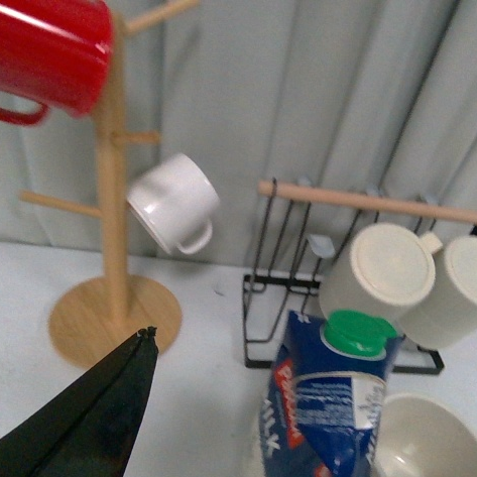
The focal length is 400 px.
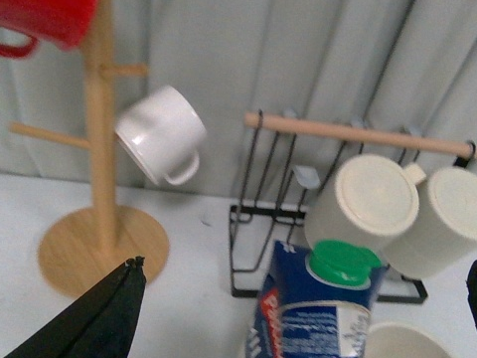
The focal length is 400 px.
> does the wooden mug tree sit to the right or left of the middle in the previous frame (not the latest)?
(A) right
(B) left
B
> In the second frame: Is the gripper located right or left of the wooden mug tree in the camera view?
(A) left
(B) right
B
